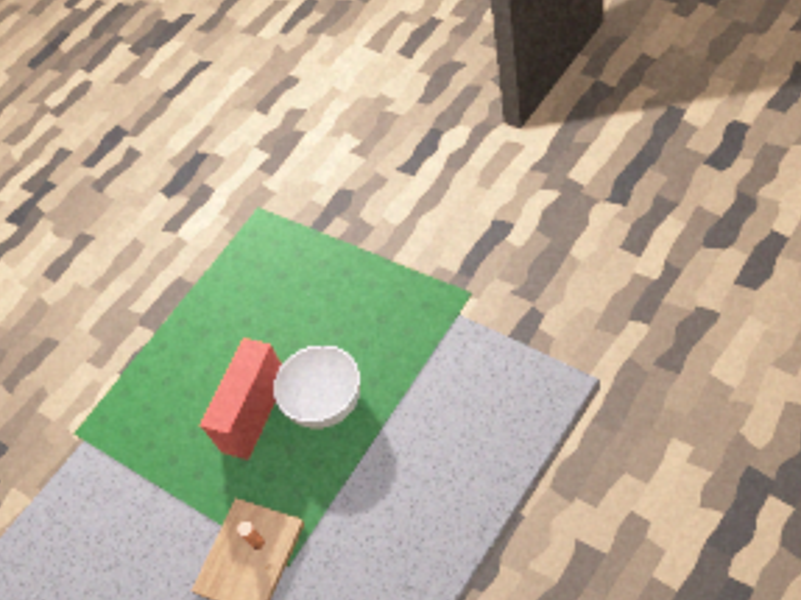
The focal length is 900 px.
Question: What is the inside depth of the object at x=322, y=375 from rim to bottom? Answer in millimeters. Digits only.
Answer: 41

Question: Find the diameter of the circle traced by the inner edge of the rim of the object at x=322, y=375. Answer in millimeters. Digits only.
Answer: 98

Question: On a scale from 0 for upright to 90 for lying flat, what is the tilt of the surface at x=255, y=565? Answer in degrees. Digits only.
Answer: 90

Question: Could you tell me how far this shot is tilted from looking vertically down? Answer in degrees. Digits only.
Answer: 36

